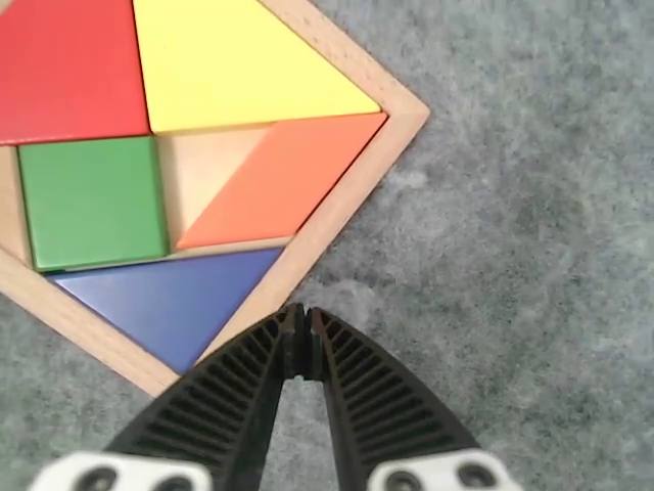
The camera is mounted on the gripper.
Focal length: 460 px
Input: How far is the point at column 611, row 427 from the point at column 269, row 295 (millimeters)? No need to be exact.
Output: 137
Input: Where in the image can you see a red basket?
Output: red basket not found
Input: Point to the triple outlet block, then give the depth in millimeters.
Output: not visible
Input: What's the camera's distance to the orange parallelogram (millimeters)? No need to be exact.
Output: 145
Input: Would you say the point at column 123, row 199 sits under 230mm away from the camera?
Output: yes
Input: Where in the image can you see the green square?
Output: column 92, row 201
Input: What's the z-distance of the yellow triangle at column 225, row 61 from the camera (millimeters)? No need to be exact.
Output: 141
Input: Estimate, in the real 3D scene, the distance from the square wooden tray at column 343, row 205 to the point at column 344, row 330. Answer in millimeters. No need to be exact.
Output: 46
